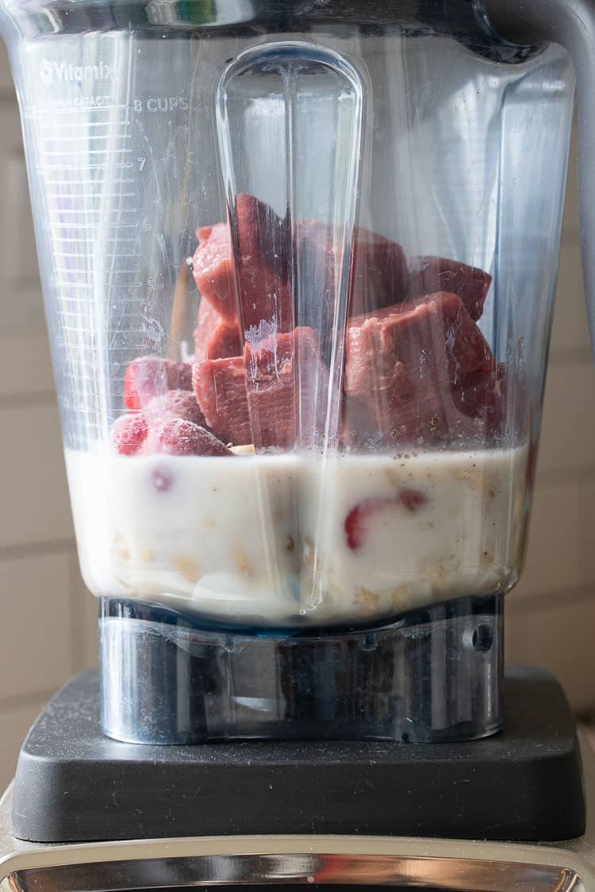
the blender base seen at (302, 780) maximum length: 0.175 m.
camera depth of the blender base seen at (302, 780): 0.522 m.
